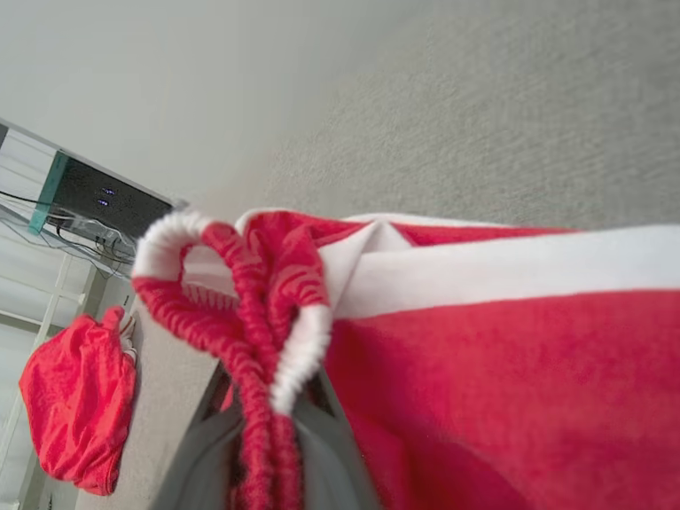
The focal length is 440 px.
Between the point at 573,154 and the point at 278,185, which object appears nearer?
the point at 573,154

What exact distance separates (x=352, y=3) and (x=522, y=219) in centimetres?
48.5

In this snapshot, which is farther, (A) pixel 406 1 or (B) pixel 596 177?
(A) pixel 406 1

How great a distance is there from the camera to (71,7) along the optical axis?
1.988 ft

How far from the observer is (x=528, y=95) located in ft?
0.678

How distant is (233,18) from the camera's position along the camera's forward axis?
0.599 meters

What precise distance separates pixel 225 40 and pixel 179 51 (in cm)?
7.9

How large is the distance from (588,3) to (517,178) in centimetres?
8.4

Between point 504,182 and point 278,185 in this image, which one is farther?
point 278,185

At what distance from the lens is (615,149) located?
0.161 metres

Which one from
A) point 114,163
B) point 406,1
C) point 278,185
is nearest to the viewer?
point 278,185

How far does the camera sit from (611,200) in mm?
152

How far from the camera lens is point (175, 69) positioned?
682 mm

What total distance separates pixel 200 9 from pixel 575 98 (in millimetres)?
556

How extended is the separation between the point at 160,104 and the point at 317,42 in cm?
30.1

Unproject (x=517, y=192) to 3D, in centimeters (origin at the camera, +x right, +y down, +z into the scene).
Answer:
(6.5, -2.3, 18.4)

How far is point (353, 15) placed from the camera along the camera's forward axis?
1.895 ft

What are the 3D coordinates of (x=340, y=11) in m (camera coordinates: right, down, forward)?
(-0.005, -0.291, 0.576)

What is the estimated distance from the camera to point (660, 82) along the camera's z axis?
0.162 m

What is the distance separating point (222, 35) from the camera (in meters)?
0.624

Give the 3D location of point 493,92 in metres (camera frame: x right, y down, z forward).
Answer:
(0.068, -0.073, 0.227)

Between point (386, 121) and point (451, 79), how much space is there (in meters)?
0.048

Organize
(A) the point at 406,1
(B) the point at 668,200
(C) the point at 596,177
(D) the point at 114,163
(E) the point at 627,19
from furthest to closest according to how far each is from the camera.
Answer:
(D) the point at 114,163, (A) the point at 406,1, (E) the point at 627,19, (C) the point at 596,177, (B) the point at 668,200
